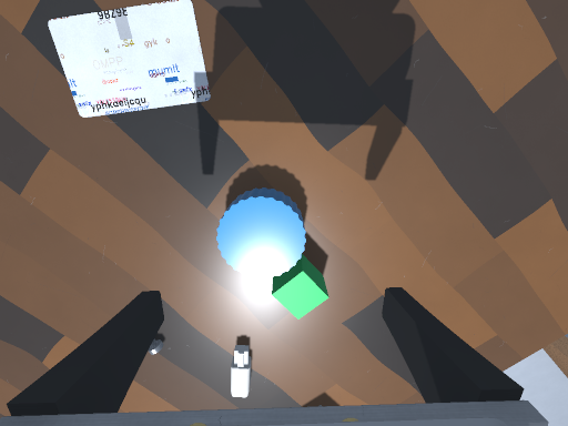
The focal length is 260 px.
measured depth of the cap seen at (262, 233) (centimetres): 16.5
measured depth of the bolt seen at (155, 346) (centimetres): 21.5
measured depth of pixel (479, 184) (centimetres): 18.0
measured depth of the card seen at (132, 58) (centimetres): 15.5
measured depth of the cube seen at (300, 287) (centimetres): 17.4
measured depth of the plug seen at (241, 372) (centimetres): 21.6
